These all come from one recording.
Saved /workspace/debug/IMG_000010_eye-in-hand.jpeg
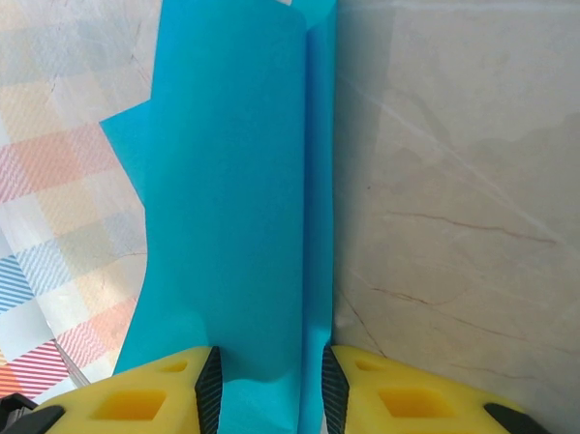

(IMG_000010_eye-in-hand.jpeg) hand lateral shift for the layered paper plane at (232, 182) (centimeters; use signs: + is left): +0.8
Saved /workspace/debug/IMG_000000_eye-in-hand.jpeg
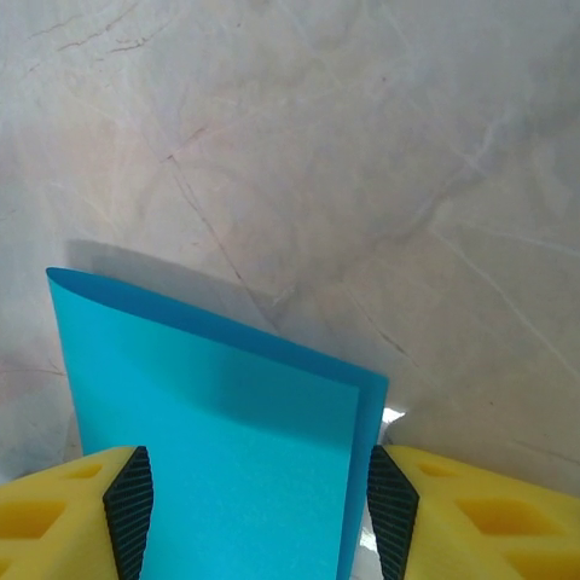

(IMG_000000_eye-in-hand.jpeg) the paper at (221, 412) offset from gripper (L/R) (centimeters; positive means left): +0.9
